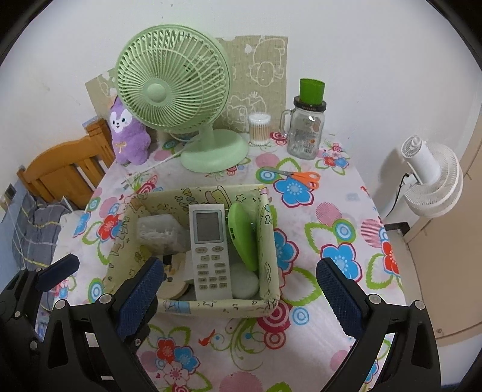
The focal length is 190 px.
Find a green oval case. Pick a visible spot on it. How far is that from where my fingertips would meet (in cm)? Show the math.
Where the fingertips would meet: at (241, 257), depth ≈ 12.9 cm
Green oval case: at (242, 238), depth ≈ 21.4 cm
Ahead = object depth − fingertip depth = 21.4 − 12.9 = 8.5 cm
Right of the fingertips ≈ 0.2 cm
Down from the fingertips ≈ 0.0 cm
Total distance = √(ahead² + right² + down²) = √(8.5² + 0.2² + 0.0²) = 8.5 cm
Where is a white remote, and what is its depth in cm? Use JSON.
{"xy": [211, 250], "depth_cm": 21.3}
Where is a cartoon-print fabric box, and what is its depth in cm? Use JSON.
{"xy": [217, 306], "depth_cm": 15.0}
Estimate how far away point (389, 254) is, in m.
0.251
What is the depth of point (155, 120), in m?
0.279
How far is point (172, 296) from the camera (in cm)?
22.2
